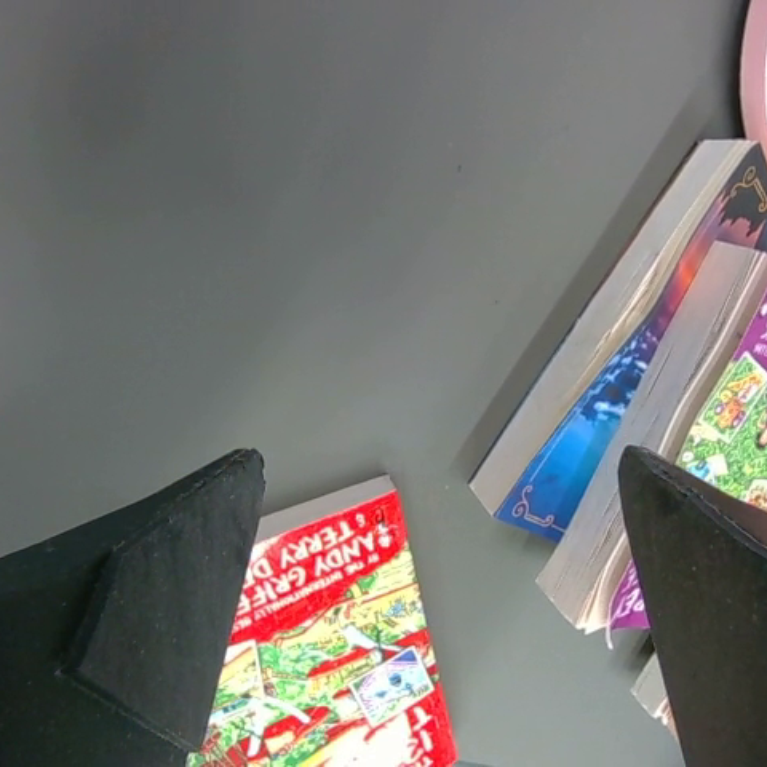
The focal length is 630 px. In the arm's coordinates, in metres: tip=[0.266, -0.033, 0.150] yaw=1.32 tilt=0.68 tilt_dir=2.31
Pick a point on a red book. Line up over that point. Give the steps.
Red book: pixel (328, 678)
Going straight down, the gripper lands at: (313, 339)
Error right in the image ≈ -0.008 m (as if seen from straight overhead; perspective puts the point's pixel right of the landing spot)
Error up in the image ≈ -0.170 m
Image right, in the arm's axes = (cos(yaw), sin(yaw)) = (cos(1.32), sin(1.32)) = (0.248, 0.969)
Image up, in the arm's axes = (-sin(yaw), cos(yaw)) = (-0.969, 0.248)
Move = error right * image right + error up * image up = -0.008 * (0.248, 0.969) + (-0.170) * (-0.969, 0.248) = (0.163, -0.050) m
Goal = tip + move = (0.266, -0.033) + (0.163, -0.050) = (0.429, -0.083) m
Length of the move = sqrt(0.163^2 + (-0.050)^2) = 0.170 m
Lined up already (within 0.02 m)? 0.170 >= 0.02, so no
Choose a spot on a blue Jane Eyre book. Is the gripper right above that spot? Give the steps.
Blue Jane Eyre book: pixel (723, 198)
Going straight down, the gripper lands at: (313, 339)
Error right in the image ≈ 0.184 m
Error up in the image ≈ 0.056 m
Image right, in the arm's axes = (cos(yaw), sin(yaw)) = (cos(1.32), sin(1.32)) = (0.248, 0.969)
Image up, in the arm's axes = (-sin(yaw), cos(yaw)) = (-0.969, 0.248)
Move = error right * image right + error up * image up = 0.184 * (0.248, 0.969) + 0.056 * (-0.969, 0.248) = (-0.009, 0.192) m
Goal = tip + move = (0.266, -0.033) + (-0.009, 0.192) = (0.257, 0.159) m
Length of the move = sqrt((-0.009)^2 + 0.192^2) = 0.192 m
Lined up (within 0.02 m)? 0.192 >= 0.02, so no
